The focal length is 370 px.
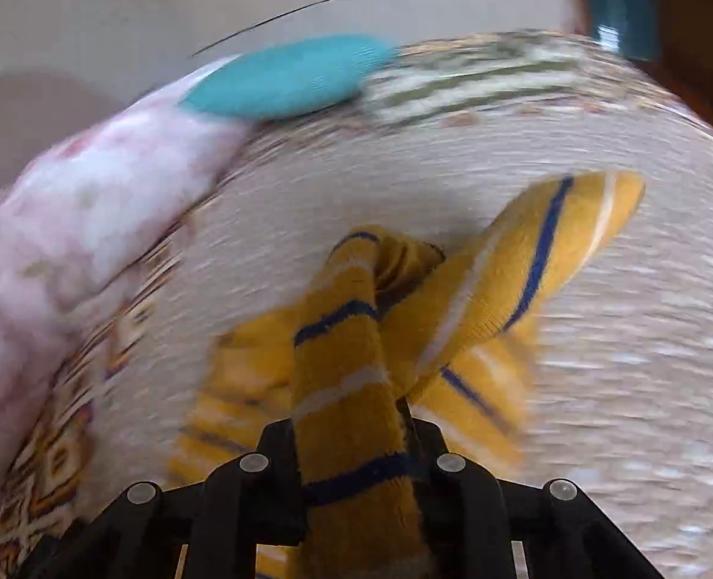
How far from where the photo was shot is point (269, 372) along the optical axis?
0.906ft

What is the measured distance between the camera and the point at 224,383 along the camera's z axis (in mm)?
287

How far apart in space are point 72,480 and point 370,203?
19.65 inches

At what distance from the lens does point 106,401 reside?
35.5cm

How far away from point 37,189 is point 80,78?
1.34 meters

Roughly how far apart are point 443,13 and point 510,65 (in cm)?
145.2

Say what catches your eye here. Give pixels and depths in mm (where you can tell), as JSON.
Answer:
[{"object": "bed", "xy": [655, 362], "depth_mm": 208}, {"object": "sweater", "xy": [352, 392]}]

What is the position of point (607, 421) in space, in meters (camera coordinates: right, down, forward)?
(0.170, 0.088, 0.197)

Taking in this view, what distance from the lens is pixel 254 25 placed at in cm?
163.5

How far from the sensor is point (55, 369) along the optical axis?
425 millimetres

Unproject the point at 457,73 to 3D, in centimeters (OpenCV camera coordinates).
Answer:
(17.5, -37.0, 54.3)

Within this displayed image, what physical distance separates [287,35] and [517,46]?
5.367 ft

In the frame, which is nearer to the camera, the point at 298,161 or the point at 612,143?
the point at 612,143

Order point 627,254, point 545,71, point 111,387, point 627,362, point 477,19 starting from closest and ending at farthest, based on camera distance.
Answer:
1. point 627,362
2. point 627,254
3. point 111,387
4. point 545,71
5. point 477,19

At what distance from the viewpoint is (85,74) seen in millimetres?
1144

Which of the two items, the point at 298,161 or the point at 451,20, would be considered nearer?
the point at 298,161

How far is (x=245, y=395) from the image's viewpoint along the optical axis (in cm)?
26.8

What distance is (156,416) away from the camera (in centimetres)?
31.8
